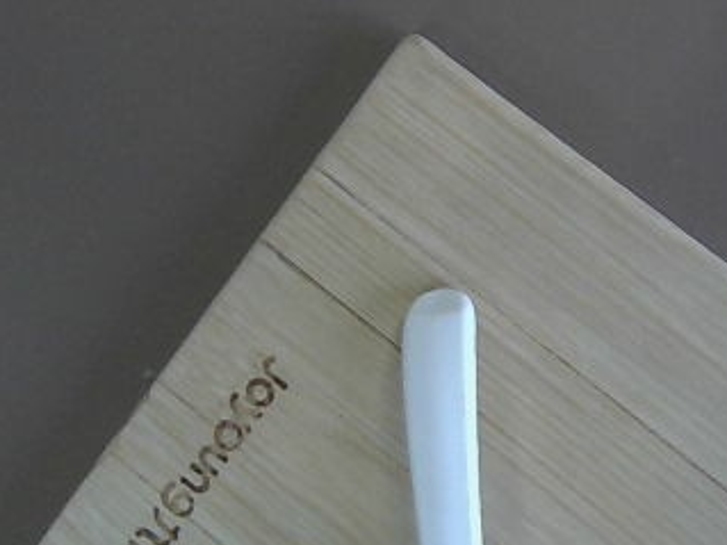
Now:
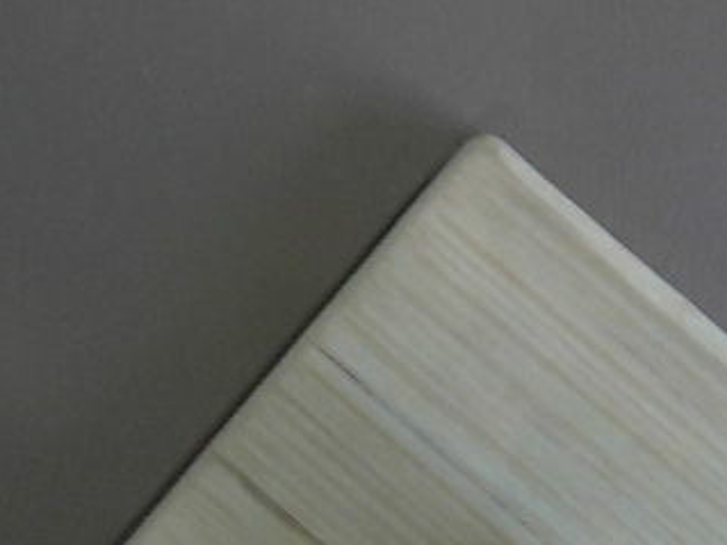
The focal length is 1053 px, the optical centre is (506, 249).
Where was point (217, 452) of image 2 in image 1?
[264, 239]
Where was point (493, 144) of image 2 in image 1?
[417, 39]
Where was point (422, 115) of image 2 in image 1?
[384, 35]
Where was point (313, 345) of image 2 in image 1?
[317, 169]
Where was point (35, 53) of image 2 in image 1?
[150, 18]
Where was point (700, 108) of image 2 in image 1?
[556, 15]
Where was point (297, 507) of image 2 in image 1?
[311, 269]
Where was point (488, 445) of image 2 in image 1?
[424, 223]
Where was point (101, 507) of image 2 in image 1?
[199, 297]
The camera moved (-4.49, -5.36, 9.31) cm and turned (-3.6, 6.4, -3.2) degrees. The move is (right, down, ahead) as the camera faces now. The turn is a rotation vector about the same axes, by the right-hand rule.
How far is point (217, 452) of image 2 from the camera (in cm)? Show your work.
Same point in image 1: (264, 239)
Lens distortion: small
Corrected for the turn = (264, 239) rotated by (3.6, -6.4, 3.2) degrees = (138, 154)
Shift in y = 154 - 452 = -298 px
Pixels from centre = 154 - 249 = -95 px
Depth = (focal length * move down - pixels from centre * move ahead) / shift = (1053 * (-5.36) - (-95) * 9.31) / (-298) = (-5644.08 - (-884.45)) / (-298) = -4759.63 / (-298) = 16.0 cm
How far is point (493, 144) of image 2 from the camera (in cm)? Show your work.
Same point in image 1: (417, 39)
Lens distortion: small
Corrected for the turn = (417, 39) rotated by (3.6, -6.4, 3.2) degrees = (309, -43)
Shift in y = -43 - 144 = -187 px
Pixels from centre = -43 - 249 = -292 px
Depth = (focal length * move down - pixels from centre * move ahead) / shift = (1053 * (-5.36) - (-292) * 9.31) / (-187) = (-5644.08 - (-2718.52)) / (-187) = -2925.56 / (-187) = 15.6 cm
